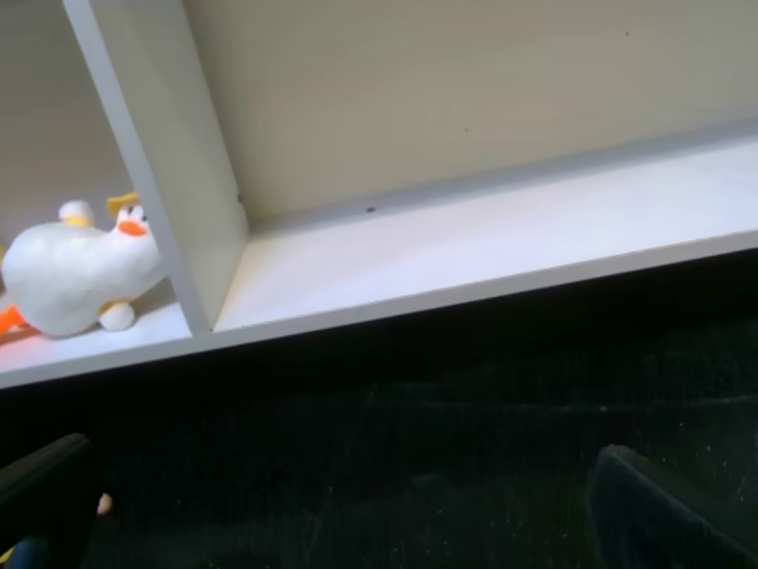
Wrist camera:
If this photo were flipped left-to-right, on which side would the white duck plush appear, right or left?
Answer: right
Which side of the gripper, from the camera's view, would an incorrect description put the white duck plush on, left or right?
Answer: right
